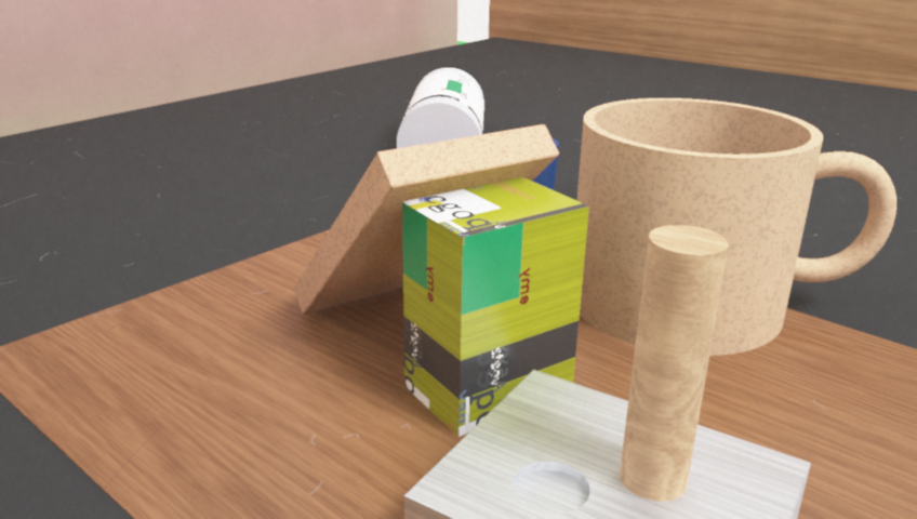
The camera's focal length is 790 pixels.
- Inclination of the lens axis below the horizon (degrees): 24
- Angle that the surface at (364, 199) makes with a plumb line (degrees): 0
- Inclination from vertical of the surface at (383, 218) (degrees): 45
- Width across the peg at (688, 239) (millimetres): 18
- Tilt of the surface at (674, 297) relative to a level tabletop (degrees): 90
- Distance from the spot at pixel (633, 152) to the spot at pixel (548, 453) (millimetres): 123
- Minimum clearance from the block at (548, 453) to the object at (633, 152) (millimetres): 68
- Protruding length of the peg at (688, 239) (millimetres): 70
